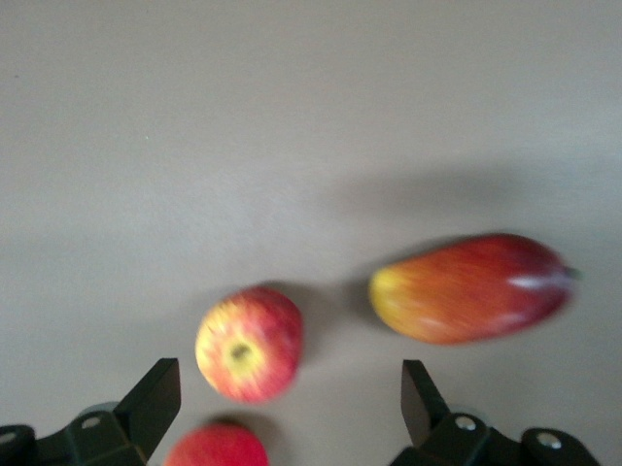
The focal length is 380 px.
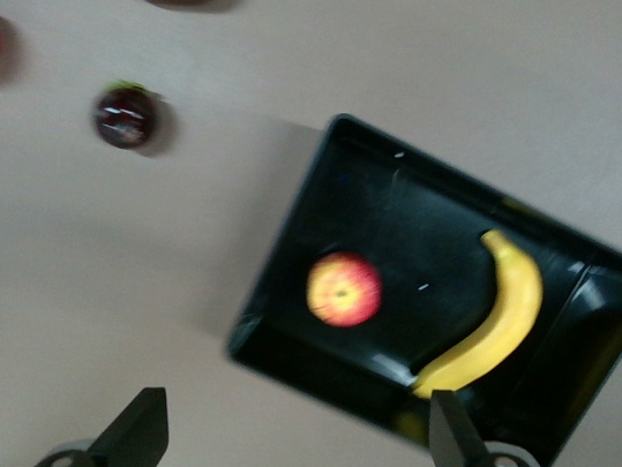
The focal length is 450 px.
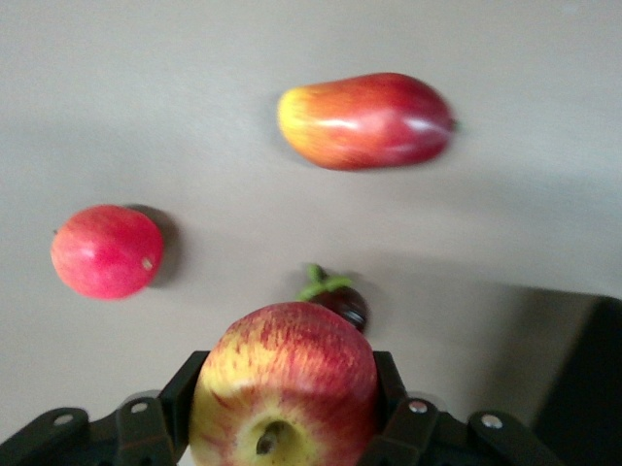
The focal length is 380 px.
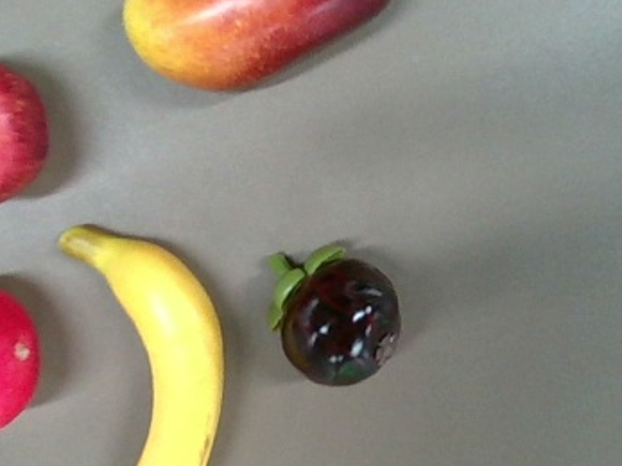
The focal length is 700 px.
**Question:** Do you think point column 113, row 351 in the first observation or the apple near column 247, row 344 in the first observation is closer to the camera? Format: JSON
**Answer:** {"estimate": "apple near column 247, row 344 in the first observation"}

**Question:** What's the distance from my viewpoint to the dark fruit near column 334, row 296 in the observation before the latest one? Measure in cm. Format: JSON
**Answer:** {"estimate_cm": 28.6}

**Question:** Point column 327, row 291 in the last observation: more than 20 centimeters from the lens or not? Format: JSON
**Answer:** {"estimate": true}

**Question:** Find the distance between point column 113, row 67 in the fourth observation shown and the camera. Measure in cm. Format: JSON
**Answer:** {"estimate_cm": 34.6}

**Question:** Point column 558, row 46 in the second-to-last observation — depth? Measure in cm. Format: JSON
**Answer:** {"estimate_cm": 26.6}

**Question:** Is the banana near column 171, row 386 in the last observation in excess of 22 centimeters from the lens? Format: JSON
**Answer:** {"estimate": true}

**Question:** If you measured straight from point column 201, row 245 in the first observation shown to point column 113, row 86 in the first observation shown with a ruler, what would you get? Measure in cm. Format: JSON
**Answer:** {"estimate_cm": 14.0}

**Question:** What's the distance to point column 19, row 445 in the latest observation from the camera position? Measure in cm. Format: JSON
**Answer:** {"estimate_cm": 36.9}

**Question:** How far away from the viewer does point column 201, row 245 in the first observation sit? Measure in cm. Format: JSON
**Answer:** {"estimate_cm": 29.3}

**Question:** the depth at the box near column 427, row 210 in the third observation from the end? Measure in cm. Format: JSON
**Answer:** {"estimate_cm": 47.0}

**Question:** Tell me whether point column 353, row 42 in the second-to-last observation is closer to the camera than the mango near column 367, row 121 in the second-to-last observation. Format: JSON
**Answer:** {"estimate": false}

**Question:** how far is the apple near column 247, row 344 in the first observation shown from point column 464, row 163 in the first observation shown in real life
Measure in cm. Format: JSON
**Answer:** {"estimate_cm": 19.2}

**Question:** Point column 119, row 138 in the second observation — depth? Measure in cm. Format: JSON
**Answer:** {"estimate_cm": 43.6}

